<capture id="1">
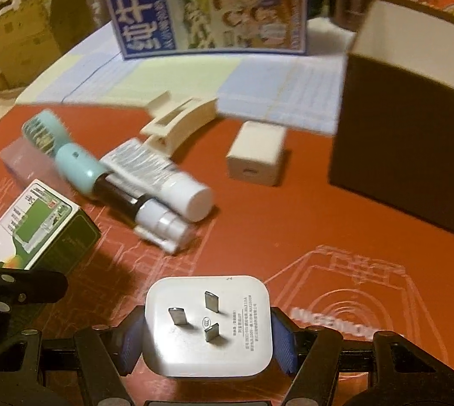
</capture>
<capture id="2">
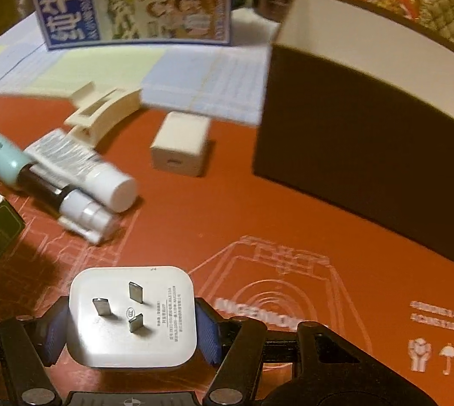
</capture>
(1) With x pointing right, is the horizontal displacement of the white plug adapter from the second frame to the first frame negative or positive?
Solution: Positive
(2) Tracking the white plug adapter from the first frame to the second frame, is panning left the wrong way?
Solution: No
